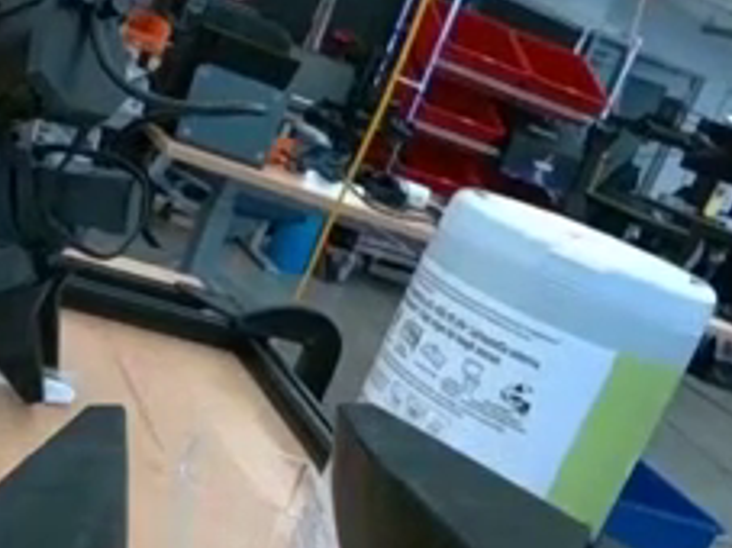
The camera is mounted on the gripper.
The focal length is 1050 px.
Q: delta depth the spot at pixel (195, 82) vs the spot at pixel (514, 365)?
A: 1.96 metres
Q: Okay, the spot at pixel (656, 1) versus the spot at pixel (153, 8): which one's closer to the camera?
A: the spot at pixel (153, 8)
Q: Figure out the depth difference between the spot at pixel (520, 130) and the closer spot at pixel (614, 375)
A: 4.02 metres
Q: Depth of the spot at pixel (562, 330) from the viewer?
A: 0.40 metres
